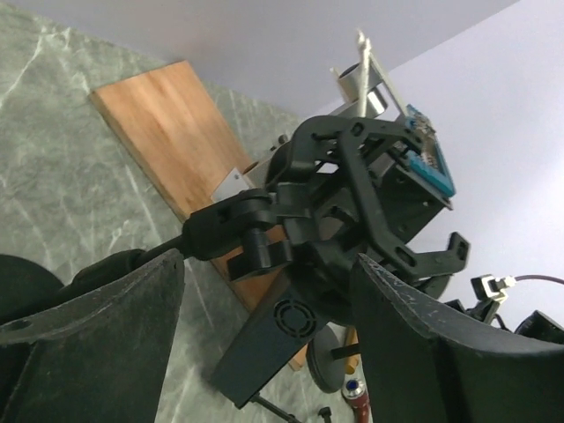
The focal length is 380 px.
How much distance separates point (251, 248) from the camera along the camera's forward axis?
0.506 ft

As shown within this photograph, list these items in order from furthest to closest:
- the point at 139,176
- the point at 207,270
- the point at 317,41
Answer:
the point at 317,41 > the point at 207,270 > the point at 139,176

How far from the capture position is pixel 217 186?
1.741 ft

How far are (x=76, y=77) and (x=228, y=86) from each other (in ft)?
1.130

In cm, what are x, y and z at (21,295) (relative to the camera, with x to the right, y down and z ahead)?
(-17.8, 5.8, 25.8)

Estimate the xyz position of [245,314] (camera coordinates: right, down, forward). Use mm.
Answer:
(-47, 133, 493)

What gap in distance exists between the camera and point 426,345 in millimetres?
72

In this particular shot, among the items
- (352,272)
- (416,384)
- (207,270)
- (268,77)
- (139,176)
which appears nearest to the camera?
(416,384)

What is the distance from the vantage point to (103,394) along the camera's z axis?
0.083 m

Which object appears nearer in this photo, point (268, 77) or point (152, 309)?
point (152, 309)

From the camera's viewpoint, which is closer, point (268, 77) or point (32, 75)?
point (32, 75)

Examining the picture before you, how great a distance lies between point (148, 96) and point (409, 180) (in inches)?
14.21

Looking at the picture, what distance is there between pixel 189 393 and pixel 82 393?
13.05 inches

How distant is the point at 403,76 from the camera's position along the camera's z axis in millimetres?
925

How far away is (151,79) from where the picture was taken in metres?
0.493

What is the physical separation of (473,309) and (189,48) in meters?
0.591

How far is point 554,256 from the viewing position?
0.817 metres

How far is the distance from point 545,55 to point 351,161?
0.876 m

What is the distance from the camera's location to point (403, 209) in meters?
0.256

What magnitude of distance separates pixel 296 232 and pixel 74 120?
1.035 ft

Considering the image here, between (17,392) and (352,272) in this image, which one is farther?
(352,272)

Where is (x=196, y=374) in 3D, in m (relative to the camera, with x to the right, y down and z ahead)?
(-0.088, 0.167, 0.385)

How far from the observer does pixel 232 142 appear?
0.613 metres
